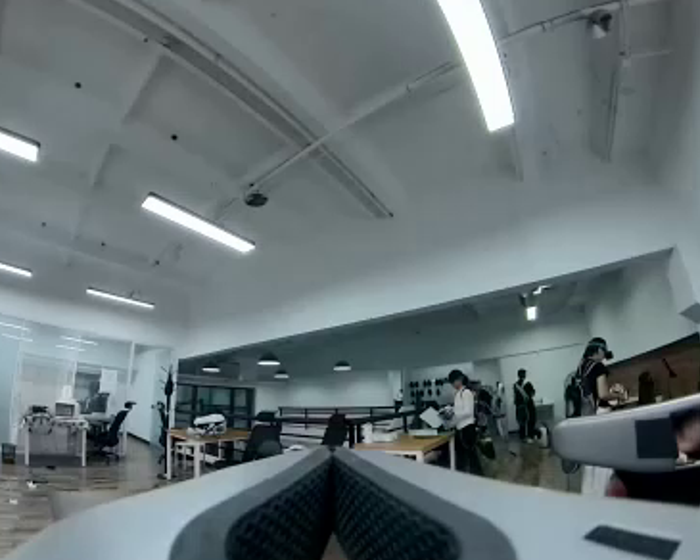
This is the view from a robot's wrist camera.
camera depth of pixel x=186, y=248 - 408 cm
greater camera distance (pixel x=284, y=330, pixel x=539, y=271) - pixel x=284, y=330
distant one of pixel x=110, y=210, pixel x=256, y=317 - pixel x=256, y=317
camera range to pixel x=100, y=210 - 299 cm
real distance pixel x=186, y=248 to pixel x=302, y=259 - 187 cm
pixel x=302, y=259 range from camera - 399 cm
